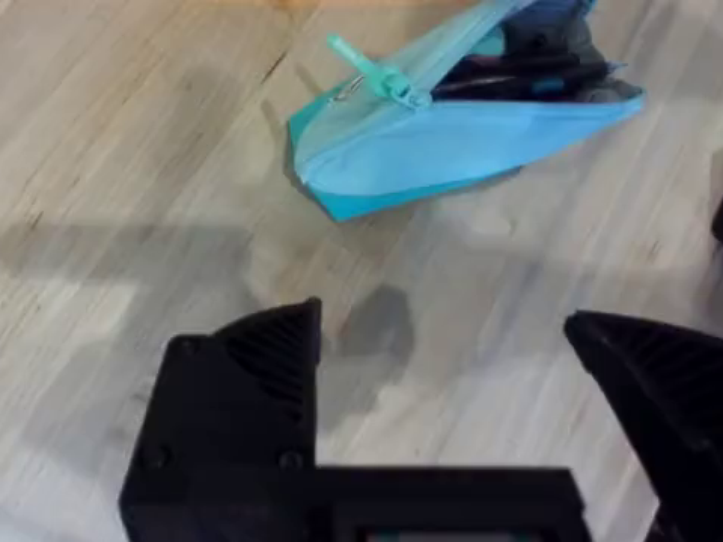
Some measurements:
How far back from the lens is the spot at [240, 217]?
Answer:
34.7 cm
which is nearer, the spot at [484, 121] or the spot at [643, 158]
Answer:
The spot at [484, 121]
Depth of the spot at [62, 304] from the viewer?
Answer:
30.4 cm
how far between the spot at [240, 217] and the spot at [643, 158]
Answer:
35.2 cm
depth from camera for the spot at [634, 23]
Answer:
49.4 cm
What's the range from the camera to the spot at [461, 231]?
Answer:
41.1 cm
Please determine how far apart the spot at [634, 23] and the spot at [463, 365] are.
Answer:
33.7 cm
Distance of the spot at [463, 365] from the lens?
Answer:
40.3 cm
